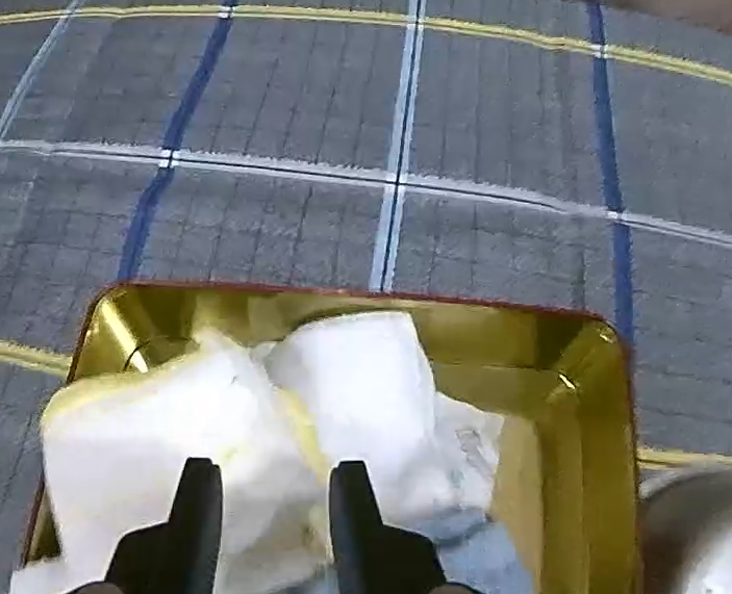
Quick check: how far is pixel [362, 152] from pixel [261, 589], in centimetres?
Just about 20.0 cm.
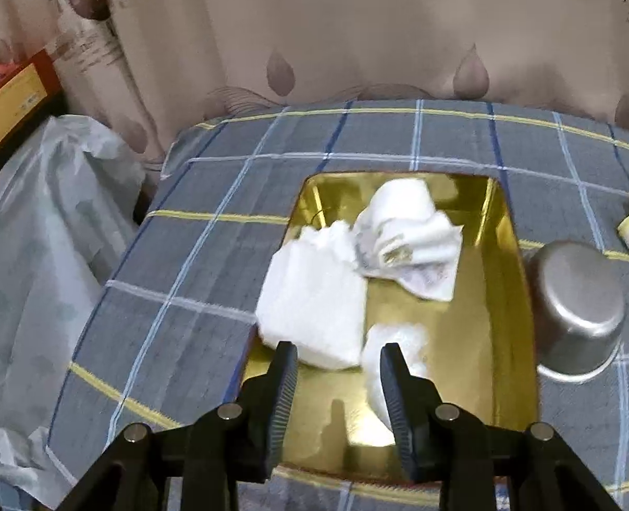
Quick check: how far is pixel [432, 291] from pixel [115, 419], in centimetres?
Just about 29.7 cm.
